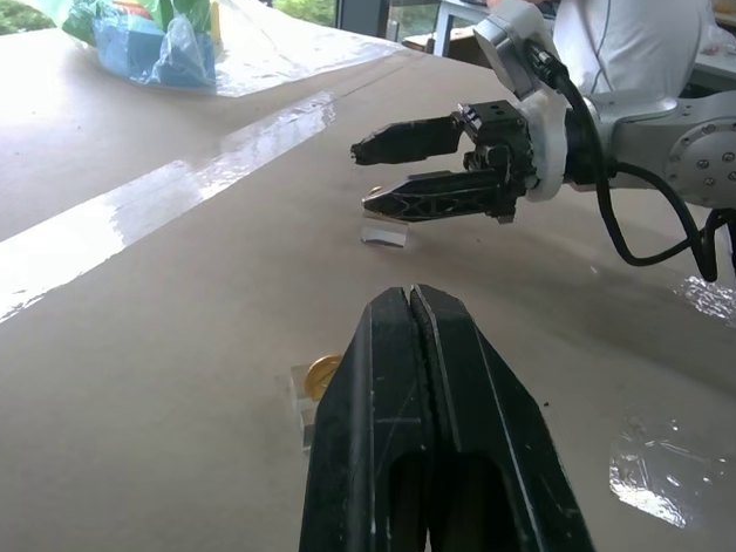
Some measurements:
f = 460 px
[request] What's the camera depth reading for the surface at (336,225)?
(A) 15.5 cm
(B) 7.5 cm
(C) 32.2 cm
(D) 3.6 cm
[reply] C
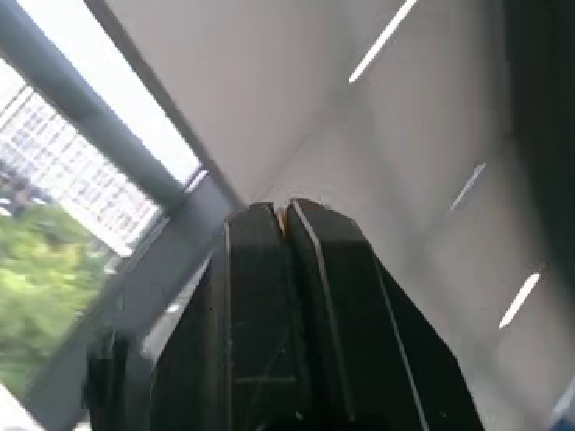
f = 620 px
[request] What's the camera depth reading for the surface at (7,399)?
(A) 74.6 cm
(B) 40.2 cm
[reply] A
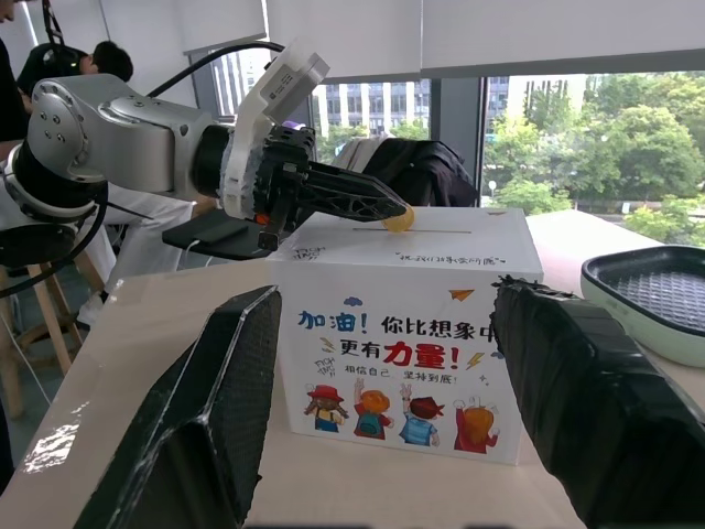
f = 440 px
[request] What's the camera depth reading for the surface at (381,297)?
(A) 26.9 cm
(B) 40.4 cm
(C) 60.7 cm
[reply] A
